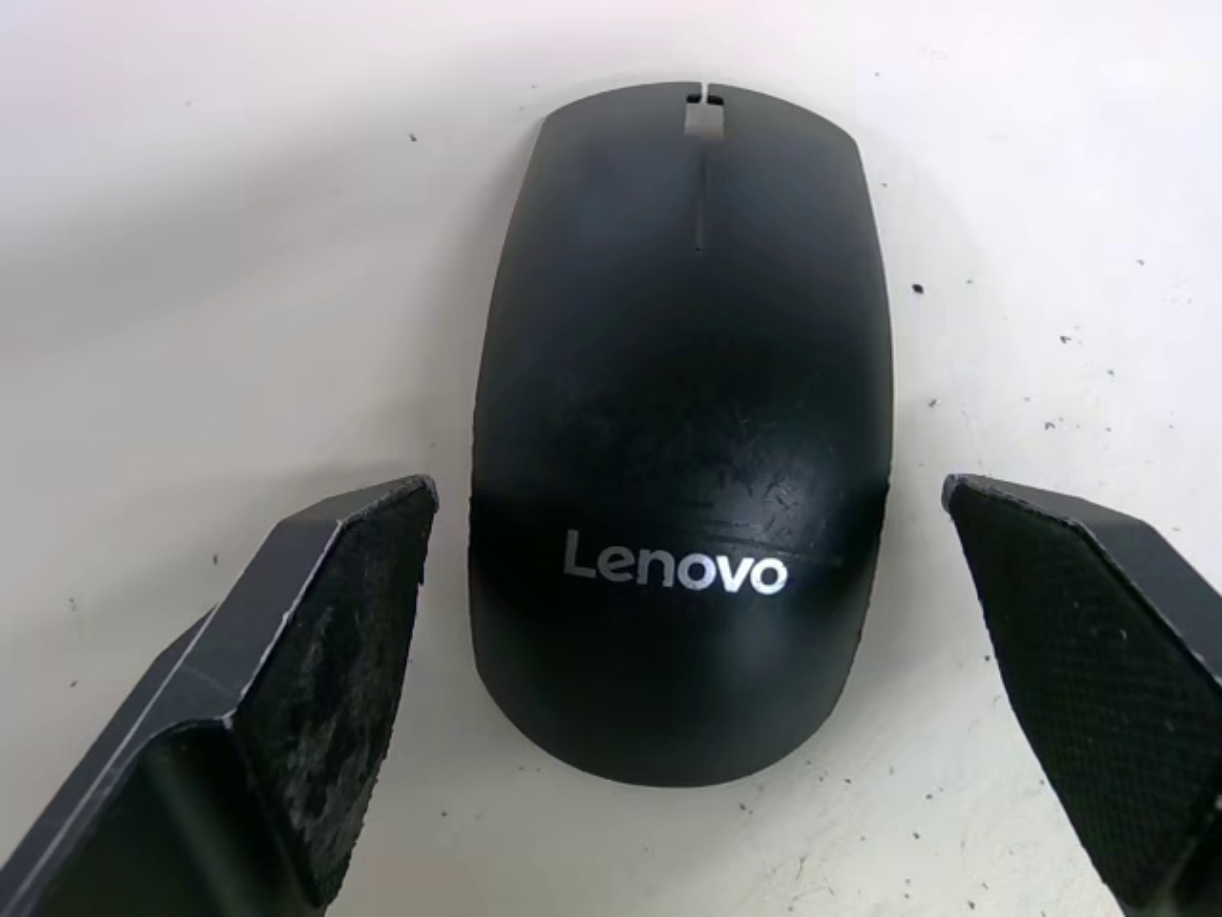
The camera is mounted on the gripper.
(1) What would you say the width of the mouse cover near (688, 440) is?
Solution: around 57 mm
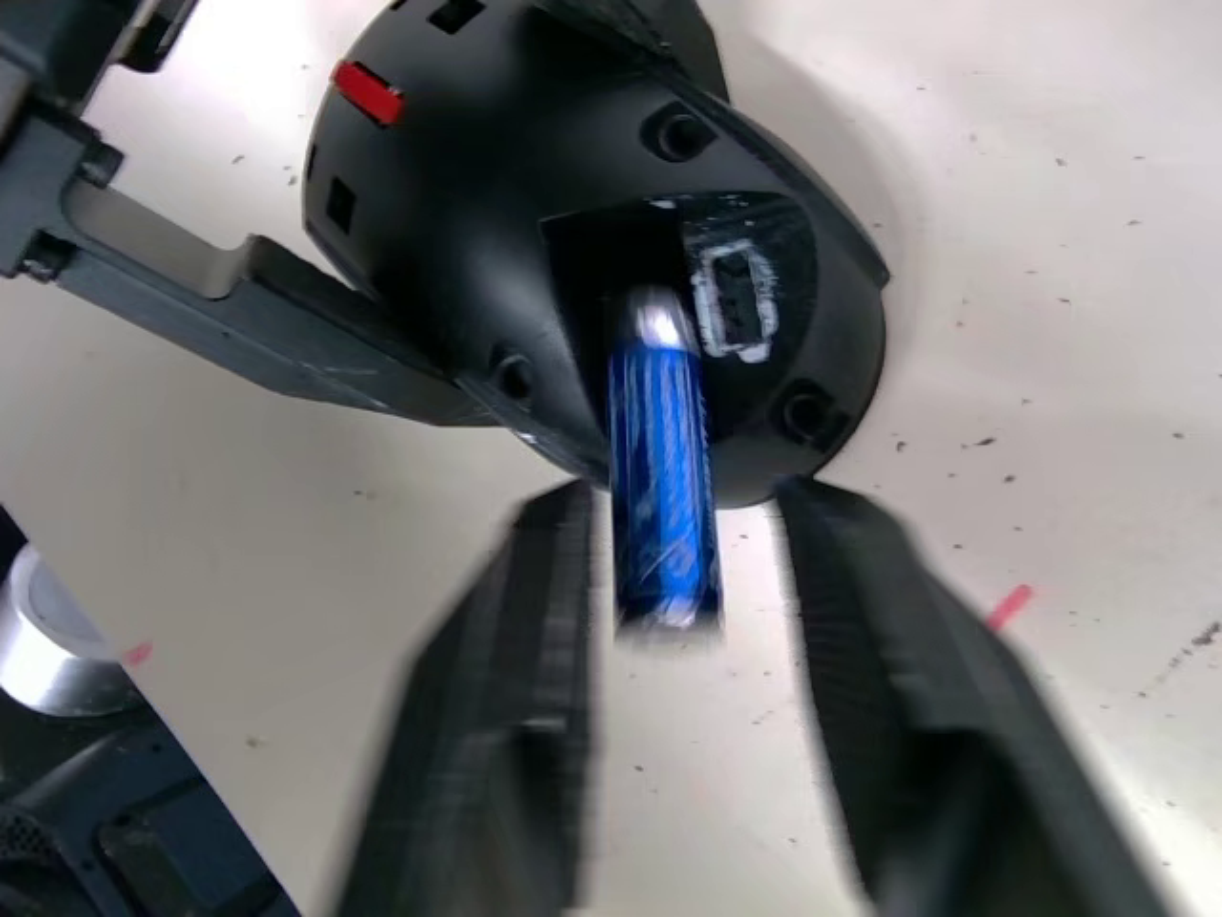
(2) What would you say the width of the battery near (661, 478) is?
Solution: around 13 mm
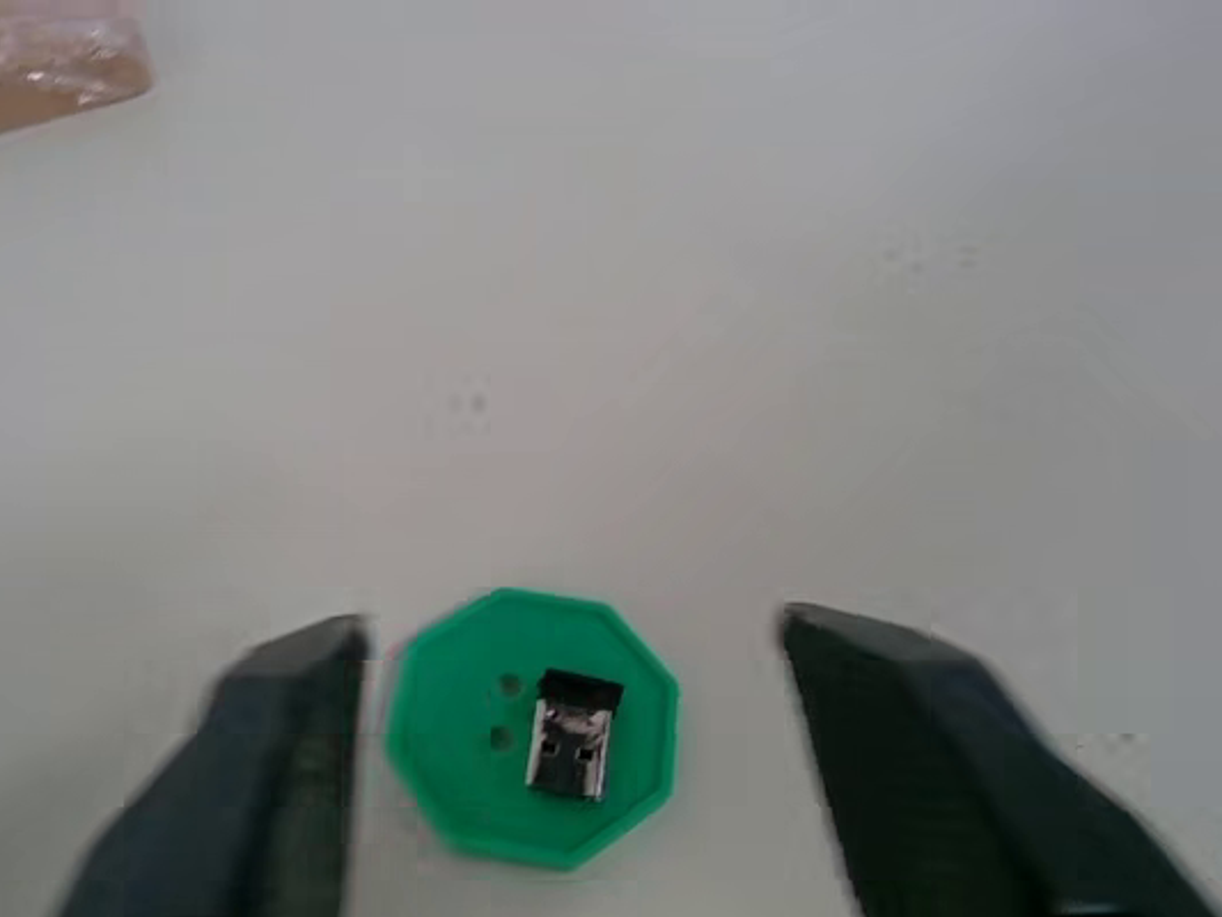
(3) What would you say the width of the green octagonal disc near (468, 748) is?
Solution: around 47 mm
